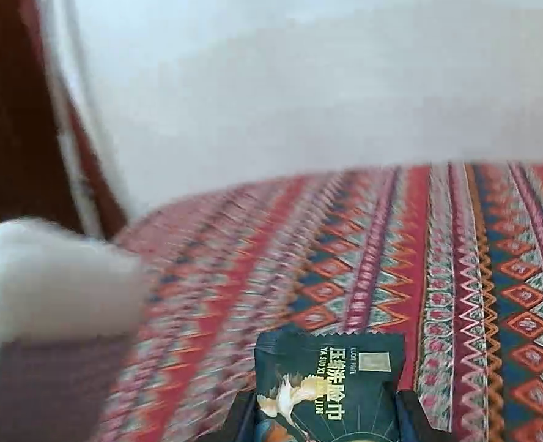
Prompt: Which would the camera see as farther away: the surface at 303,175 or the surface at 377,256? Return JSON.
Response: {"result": "surface at 303,175"}

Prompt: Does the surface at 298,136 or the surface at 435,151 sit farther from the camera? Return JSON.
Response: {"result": "surface at 298,136"}

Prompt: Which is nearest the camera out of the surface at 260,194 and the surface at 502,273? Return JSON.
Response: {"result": "surface at 502,273"}

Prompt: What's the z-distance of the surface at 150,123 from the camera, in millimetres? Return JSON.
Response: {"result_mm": 857}

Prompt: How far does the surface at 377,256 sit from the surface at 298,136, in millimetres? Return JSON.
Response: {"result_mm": 380}

